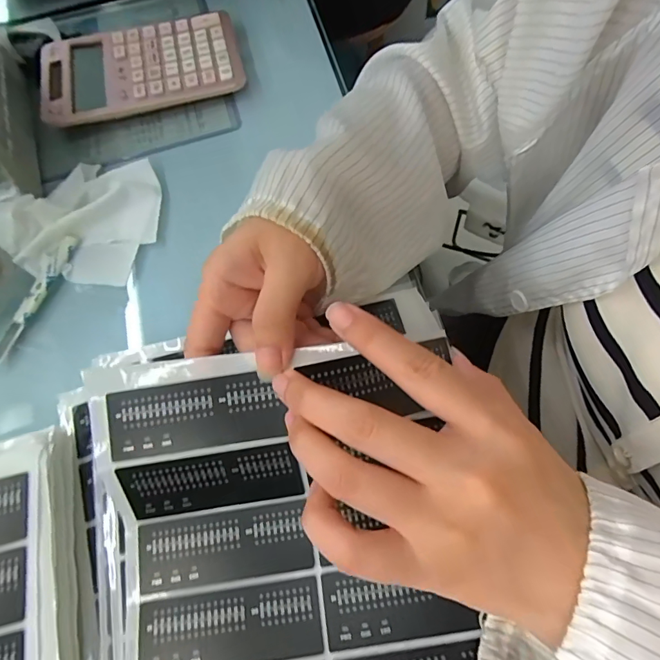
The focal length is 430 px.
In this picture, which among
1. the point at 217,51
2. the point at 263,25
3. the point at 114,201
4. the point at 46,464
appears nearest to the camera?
the point at 46,464

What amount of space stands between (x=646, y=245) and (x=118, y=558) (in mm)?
319

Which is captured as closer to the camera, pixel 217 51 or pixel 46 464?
pixel 46 464

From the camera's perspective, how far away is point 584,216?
0.24 metres

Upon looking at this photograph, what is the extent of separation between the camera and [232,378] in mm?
223

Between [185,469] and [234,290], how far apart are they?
0.10 m

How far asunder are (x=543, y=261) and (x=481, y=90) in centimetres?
13.6

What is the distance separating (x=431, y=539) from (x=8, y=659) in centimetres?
70.9

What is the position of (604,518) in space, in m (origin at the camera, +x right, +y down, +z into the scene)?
(0.107, 0.073, 0.156)

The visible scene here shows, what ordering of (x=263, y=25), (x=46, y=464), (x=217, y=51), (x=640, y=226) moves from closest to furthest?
(x=640, y=226) < (x=46, y=464) < (x=217, y=51) < (x=263, y=25)

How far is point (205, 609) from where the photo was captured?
214mm

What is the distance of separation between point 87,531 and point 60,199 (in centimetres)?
24.9

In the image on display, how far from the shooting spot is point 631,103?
22.4cm

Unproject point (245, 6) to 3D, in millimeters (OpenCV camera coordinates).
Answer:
(-83, -322, 456)

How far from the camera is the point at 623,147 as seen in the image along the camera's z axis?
235 millimetres

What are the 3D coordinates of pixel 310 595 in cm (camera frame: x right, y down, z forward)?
(-1.0, 13.8, 21.2)

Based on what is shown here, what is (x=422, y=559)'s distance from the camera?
0.467 feet

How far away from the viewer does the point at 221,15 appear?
0.43 meters

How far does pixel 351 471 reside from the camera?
0.15 metres

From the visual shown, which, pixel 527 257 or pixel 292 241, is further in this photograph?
pixel 527 257

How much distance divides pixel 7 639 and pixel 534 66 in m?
0.85

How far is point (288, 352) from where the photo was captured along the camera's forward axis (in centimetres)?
21.7

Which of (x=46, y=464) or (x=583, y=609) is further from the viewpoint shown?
(x=46, y=464)
